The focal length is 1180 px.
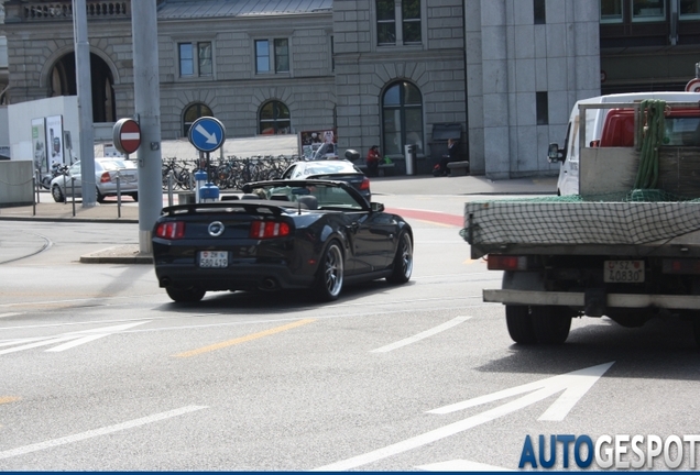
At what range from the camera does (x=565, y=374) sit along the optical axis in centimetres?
850

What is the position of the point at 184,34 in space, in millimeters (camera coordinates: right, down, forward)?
(-10244, -12558, 73188)

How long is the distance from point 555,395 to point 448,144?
4397 cm

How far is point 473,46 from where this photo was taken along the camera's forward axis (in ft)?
153

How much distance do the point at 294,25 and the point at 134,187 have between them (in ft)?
126

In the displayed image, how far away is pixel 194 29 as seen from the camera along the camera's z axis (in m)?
73.2

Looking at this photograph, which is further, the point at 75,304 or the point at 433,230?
the point at 433,230

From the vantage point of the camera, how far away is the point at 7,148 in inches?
2694

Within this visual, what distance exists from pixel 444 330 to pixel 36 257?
12.6m

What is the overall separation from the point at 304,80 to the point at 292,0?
17.7ft

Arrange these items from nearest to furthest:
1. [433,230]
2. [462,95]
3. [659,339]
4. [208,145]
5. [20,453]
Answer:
[20,453] → [659,339] → [208,145] → [433,230] → [462,95]

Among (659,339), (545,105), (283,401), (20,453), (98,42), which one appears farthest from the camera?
(98,42)

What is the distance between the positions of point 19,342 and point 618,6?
1561 inches

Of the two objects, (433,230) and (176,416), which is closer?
(176,416)

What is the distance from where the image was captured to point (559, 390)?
309 inches

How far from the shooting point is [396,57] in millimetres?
52531

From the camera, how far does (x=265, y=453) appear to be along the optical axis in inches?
245

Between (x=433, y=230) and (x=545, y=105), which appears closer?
(x=433, y=230)

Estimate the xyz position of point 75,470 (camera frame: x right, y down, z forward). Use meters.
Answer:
(-1.38, 1.17, 5.93)

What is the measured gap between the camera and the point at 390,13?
52.4 metres

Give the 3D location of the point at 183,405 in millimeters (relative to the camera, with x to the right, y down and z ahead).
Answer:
(-1074, 1081, 7621)

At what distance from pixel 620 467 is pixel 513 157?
39663 millimetres

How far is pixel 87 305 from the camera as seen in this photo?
14.1 meters
